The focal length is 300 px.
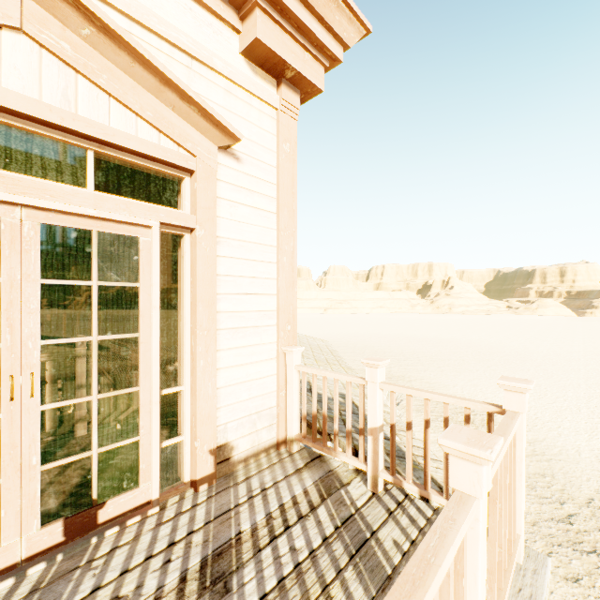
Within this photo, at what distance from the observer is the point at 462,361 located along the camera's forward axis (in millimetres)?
24297

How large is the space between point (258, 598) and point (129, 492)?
3.66 feet

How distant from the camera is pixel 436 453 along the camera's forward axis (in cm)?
973

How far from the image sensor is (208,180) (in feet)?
8.07

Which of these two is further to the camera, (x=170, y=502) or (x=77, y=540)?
(x=170, y=502)

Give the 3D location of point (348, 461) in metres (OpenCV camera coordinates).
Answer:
(0.41, 1.39, 2.58)

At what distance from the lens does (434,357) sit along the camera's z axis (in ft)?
84.9

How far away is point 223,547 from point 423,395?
1.63 meters

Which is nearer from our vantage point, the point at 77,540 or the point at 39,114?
the point at 39,114

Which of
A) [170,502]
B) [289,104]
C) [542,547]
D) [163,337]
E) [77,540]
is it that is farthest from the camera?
[163,337]

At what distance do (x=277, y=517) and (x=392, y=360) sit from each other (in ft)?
79.0

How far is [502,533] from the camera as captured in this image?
4.66 feet

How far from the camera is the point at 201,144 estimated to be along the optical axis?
2.40 metres

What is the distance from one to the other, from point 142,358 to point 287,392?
1.46 metres

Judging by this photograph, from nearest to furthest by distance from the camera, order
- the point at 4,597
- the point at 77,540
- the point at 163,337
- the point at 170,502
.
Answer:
the point at 4,597
the point at 77,540
the point at 170,502
the point at 163,337

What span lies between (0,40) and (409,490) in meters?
3.88

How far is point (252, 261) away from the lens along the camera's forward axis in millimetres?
2842

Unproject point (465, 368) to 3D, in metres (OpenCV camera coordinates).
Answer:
(11.94, 4.97, 21.66)

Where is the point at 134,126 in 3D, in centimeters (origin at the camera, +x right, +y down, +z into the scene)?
(-114, -120, 207)

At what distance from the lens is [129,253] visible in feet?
34.2

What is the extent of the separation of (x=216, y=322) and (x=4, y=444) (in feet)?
4.57

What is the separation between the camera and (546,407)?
1390cm
